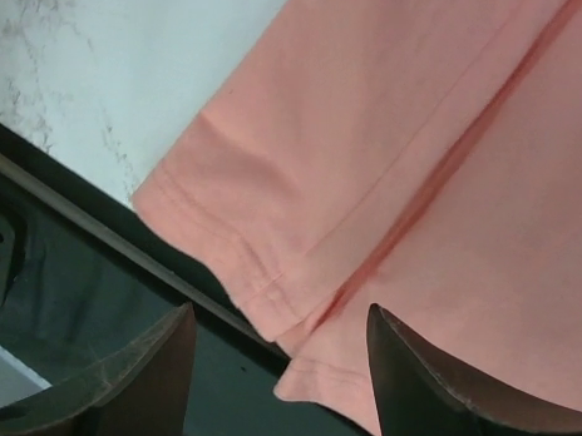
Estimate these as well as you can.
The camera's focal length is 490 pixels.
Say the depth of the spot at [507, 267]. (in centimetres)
Looks like 18.5 centimetres.

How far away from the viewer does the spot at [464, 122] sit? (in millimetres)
The spot at [464, 122] sits about 176 millimetres away.

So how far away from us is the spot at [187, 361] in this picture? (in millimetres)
Around 135 millimetres.

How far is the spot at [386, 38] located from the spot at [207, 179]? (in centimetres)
roughly 9.7 centimetres

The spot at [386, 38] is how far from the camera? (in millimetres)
Roughly 177 millimetres from the viewpoint.

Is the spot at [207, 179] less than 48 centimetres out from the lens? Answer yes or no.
yes

